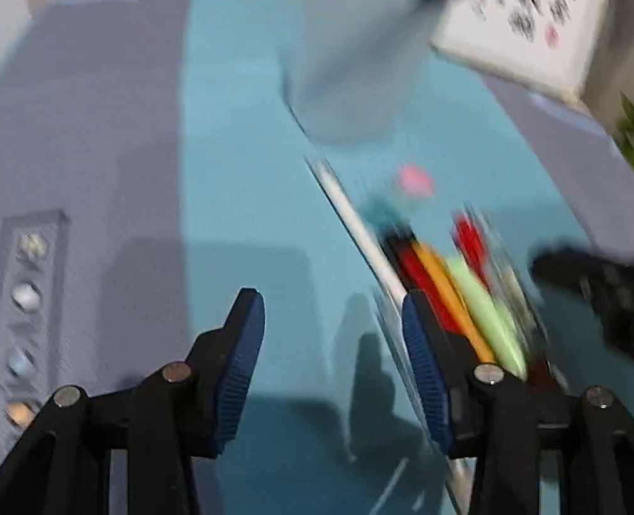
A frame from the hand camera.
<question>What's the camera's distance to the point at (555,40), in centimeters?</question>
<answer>28.2 cm.</answer>
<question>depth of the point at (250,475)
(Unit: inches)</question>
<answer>5.0 in.</answer>
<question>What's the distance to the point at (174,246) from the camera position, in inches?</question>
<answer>6.7 in.</answer>
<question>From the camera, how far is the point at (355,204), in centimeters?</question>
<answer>20.1 cm.</answer>
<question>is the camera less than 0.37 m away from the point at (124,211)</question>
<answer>Yes.</answer>
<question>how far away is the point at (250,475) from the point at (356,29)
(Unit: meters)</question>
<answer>0.191 m.</answer>
